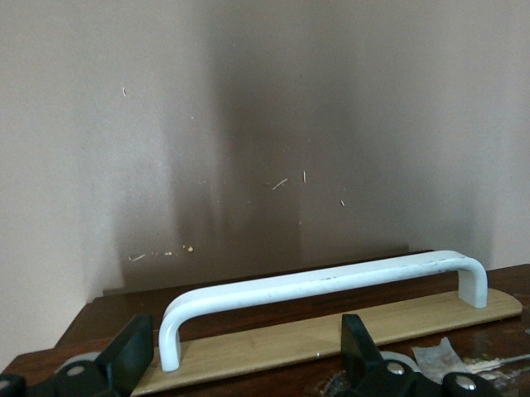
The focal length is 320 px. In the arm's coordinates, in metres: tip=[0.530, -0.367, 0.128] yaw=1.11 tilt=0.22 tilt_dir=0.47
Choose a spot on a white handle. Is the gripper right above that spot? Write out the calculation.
White handle: at (236, 295)
Where the gripper would land: (229, 238)
Offset right in the picture ≈ -0.006 m, ignoring height (the point only appears right of the landing spot because of the viewpoint)
Offset up in the picture ≈ 0.023 m, ignoring height (the point only appears below the landing spot because of the viewpoint)
Picture right, in the arm's axes = (cos(yaw), sin(yaw)) = (cos(1.11), sin(1.11)) = (0.445, 0.896)
Picture up, in the arm's axes = (-sin(yaw), cos(yaw)) = (-0.896, 0.445)
Move = offset right · picture right + offset up · picture up = -0.006 · (0.445, 0.896) + 0.023 · (-0.896, 0.445) = (-0.023, 0.005) m
Goal = tip + move = (0.530, -0.367) + (-0.023, 0.005) = (0.507, -0.362) m
Length of the move = √((-0.023)² + 0.005²) = 0.024 m
Lined up (within 0.02 m)? 0.024 ≥ 0.02, so no
